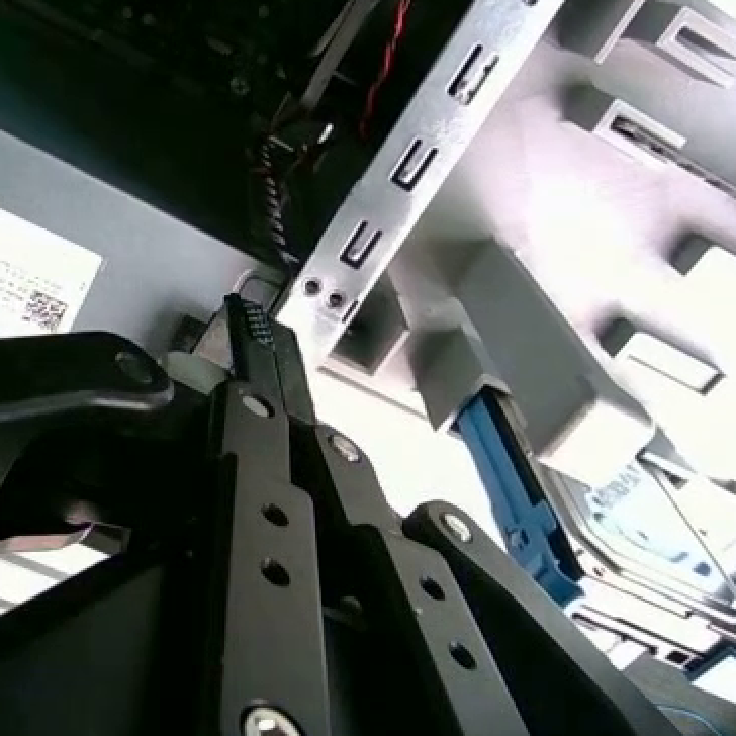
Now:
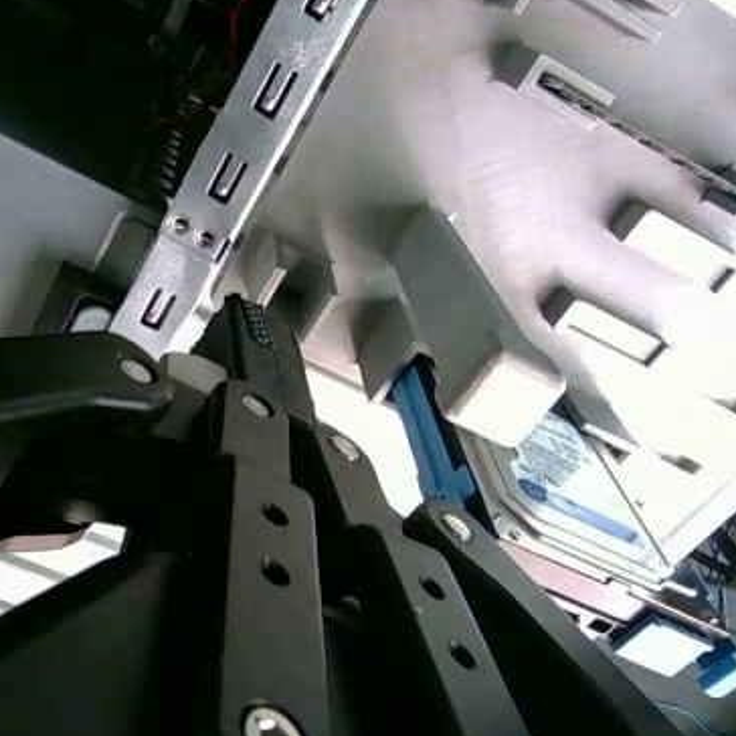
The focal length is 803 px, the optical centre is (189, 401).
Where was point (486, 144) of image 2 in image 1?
[554, 182]
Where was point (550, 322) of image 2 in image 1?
[610, 353]
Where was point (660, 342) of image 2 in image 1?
[716, 372]
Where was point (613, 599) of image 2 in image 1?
[693, 633]
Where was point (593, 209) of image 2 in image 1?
[656, 245]
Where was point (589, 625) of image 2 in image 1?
[666, 656]
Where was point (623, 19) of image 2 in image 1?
[697, 65]
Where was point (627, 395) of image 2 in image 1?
[683, 422]
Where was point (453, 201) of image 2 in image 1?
[520, 236]
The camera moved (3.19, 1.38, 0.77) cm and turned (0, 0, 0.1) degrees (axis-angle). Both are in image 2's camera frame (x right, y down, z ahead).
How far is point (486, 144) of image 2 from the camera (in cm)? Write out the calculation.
In image 1: (554, 182)
Lens distortion: small
Without the rotation = (554, 182) rotated by (0, 0, -0.1) degrees = (554, 181)
Disparity in x = 554 - 486 = 68 px
Pixels from centre = 554 - 189 = 365 px
Depth = (focal length · move right - pixels from centre · move ahead) / disparity = (803 · 3.19 - 365 · 0.77) / 68 = (2561.57 - 281.05) / 68 = 2280.52 / 68 = 33.5 cm
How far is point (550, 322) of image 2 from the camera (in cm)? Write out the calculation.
In image 1: (610, 353)
Lens distortion: small
Without the rotation = (610, 353) rotated by (0, 0, -0.1) degrees = (610, 352)
Disparity in x = 610 - 550 = 60 px
Pixels from centre = 610 - 189 = 421 px
Depth = (focal length · move right - pixels from centre · move ahead) / disparity = (803 · 3.19 - 421 · 0.77) / 60 = (2561.57 - 324.17) / 60 = 2237.4 / 60 = 37.3 cm
